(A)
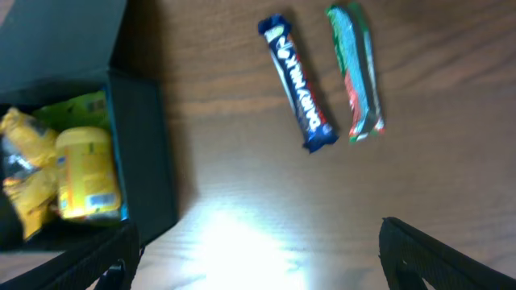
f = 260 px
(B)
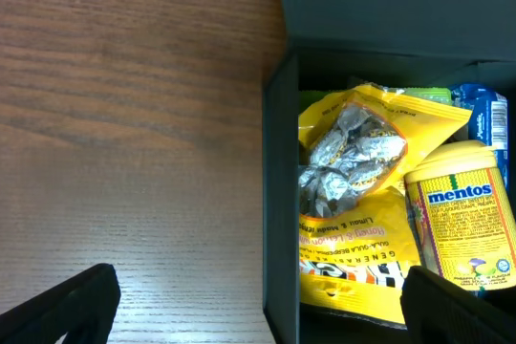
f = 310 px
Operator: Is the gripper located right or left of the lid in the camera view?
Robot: left
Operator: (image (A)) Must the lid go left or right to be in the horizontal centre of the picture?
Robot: right
